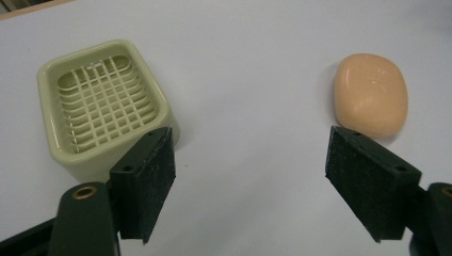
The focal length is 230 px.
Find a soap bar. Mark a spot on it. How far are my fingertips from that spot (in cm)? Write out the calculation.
Where the fingertips would meet: at (245, 143), depth ~ 11.4 cm
Soap bar: at (371, 95), depth ~ 18.5 cm
Forward = object depth - fingertip depth = 18.5 - 11.4 = 7.1 cm
Right of the fingertips ~ 10.8 cm
Down from the fingertips ~ -3.4 cm
Total distance = sqrt(forward**2 + right**2 + down**2) = sqrt(7.1**2 + 10.8**2 + (-3.4)**2) = 13.4 cm
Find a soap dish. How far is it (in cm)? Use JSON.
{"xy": [102, 107], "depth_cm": 19.0}
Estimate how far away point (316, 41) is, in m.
0.265
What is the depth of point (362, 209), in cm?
7.8
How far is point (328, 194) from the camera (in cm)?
16.2
